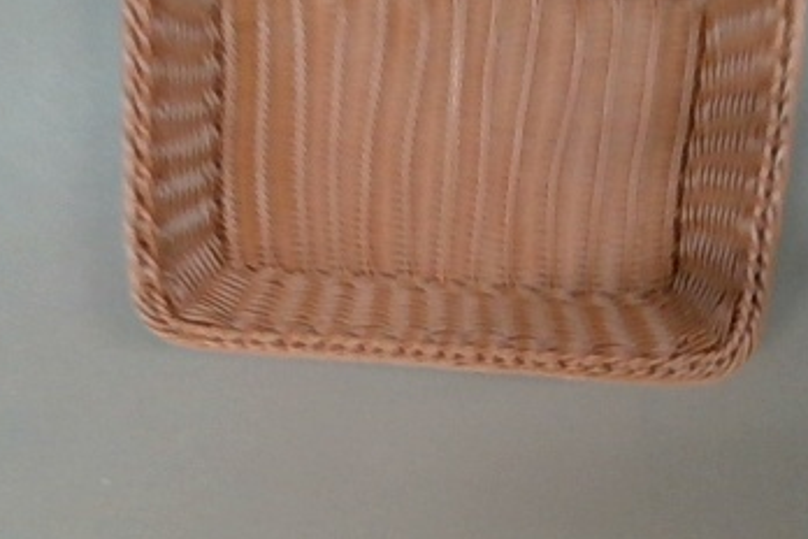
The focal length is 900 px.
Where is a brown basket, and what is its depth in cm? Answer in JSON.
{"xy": [446, 126], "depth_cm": 52.2}
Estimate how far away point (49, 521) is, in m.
0.60
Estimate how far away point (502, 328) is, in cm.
51.2
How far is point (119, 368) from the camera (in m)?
0.57
